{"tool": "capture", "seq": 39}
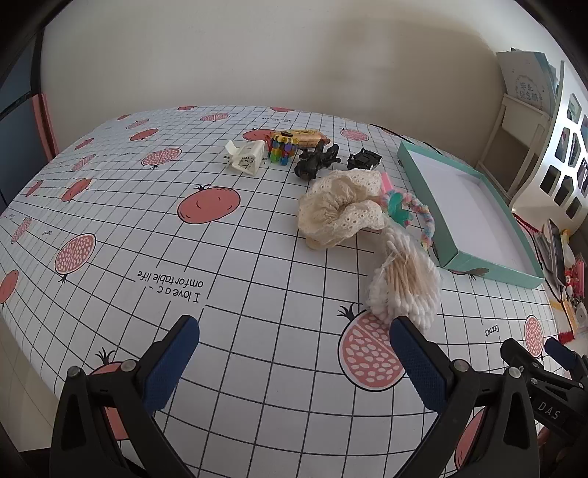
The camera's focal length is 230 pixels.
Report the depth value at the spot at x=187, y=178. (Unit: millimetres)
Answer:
Approx. 267 mm.
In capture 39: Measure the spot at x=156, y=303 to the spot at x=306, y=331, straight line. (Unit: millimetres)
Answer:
Approx. 119 mm.
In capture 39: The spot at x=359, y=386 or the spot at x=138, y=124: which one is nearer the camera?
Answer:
The spot at x=359, y=386.
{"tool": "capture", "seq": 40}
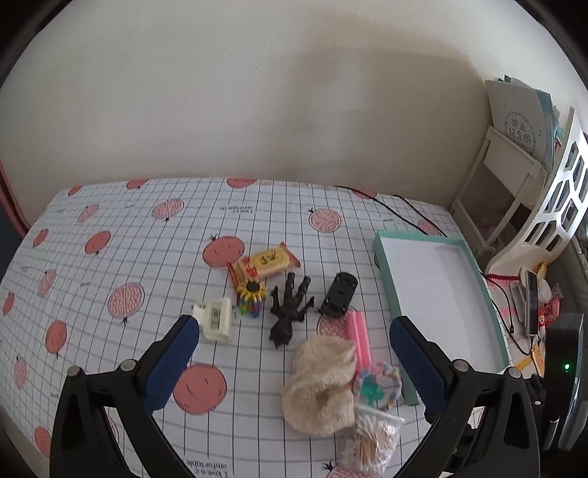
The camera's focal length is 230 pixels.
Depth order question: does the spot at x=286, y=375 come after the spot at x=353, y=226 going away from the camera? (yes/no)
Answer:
No.
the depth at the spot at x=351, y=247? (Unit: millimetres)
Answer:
Approx. 396 mm.
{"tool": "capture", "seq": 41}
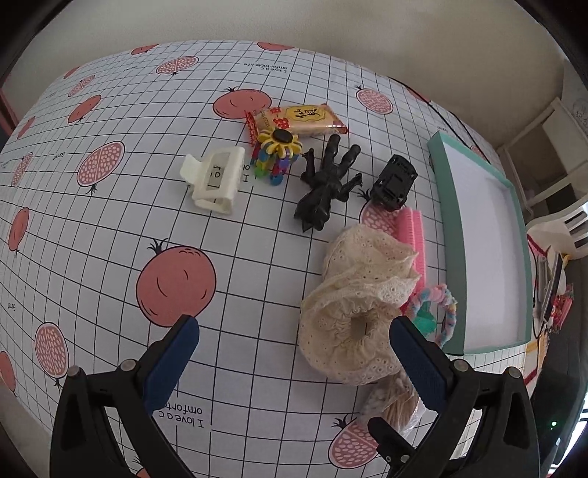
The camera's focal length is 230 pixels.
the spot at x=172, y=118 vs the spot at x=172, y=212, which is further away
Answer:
The spot at x=172, y=118.
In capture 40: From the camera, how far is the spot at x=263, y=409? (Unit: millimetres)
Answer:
Approx. 216 mm.
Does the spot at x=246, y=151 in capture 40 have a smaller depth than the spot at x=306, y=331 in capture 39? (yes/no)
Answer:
No.
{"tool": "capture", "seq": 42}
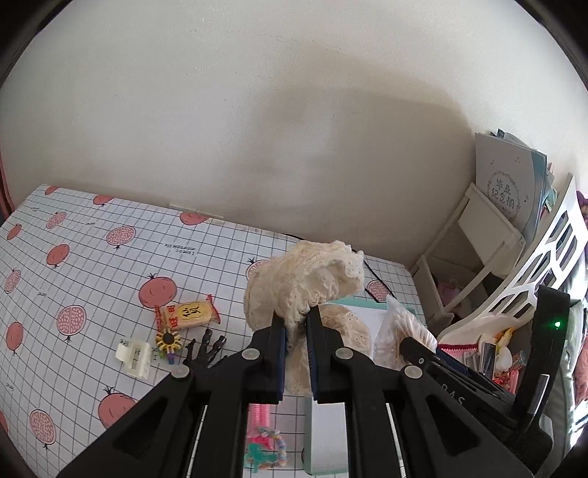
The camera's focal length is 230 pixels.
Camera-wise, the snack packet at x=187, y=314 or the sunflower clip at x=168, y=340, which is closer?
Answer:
The sunflower clip.
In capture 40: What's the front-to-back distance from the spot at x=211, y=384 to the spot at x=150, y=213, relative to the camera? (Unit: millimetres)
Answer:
Approx. 178 mm.
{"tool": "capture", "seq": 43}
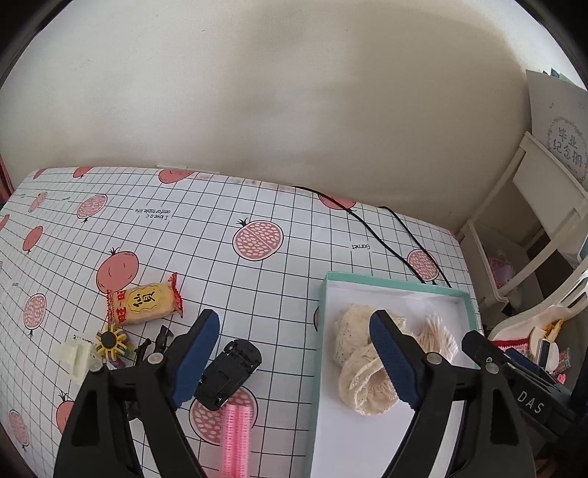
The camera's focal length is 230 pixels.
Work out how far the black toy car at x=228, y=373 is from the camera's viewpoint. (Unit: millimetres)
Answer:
Approx. 173 mm.
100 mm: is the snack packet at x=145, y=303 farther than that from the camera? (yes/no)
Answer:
Yes.
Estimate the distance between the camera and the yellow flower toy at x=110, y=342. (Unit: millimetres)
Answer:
Approx. 148 mm.
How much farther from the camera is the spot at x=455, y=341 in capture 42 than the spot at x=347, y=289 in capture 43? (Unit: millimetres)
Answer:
143 mm.
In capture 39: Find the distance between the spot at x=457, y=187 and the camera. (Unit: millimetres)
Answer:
Approx. 336 mm.
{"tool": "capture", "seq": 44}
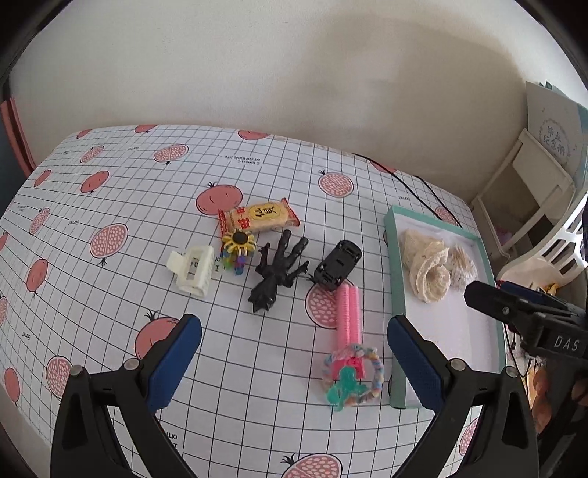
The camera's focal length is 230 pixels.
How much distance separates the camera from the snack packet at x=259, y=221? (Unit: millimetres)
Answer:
Approx. 277 mm.
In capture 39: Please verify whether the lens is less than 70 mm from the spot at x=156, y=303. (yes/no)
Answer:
No.
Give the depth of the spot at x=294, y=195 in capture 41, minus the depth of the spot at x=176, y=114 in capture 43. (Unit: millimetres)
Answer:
-139 mm.
